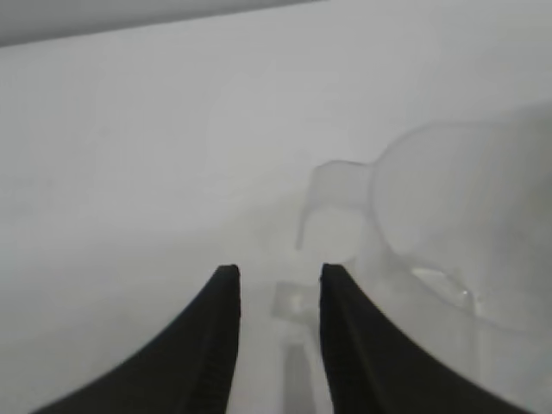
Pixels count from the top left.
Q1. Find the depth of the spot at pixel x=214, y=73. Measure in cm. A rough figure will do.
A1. Its depth is about 31cm.

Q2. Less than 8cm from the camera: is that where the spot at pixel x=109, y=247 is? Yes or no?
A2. No

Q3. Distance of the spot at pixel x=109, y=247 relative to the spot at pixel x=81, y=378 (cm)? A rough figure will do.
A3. roughly 6cm

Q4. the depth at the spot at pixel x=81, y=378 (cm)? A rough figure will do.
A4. The camera is 16cm from the spot at pixel x=81, y=378.

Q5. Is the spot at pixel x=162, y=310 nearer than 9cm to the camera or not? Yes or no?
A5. No

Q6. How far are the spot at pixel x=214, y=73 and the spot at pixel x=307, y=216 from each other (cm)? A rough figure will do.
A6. approx 14cm

